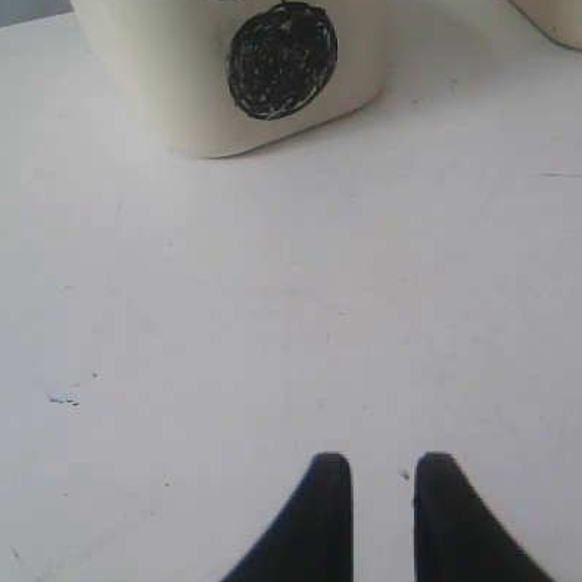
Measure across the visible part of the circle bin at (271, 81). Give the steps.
True size ≈ 16.1 cm
Edges: (111, 74), (383, 74)
Size in the image = 383 - 111 = 272 px
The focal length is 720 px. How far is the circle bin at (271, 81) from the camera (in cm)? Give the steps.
Depth = focal length · true size / size in the image = 720 · 16.1 / 272 = 42.6 cm
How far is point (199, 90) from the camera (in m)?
0.39
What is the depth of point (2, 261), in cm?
37.7
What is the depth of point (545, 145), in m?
0.41
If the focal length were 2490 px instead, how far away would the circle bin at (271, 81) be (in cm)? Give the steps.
Depth = focal length · true size / size in the image = 2490 · 16.1 / 272 = 147.4 cm
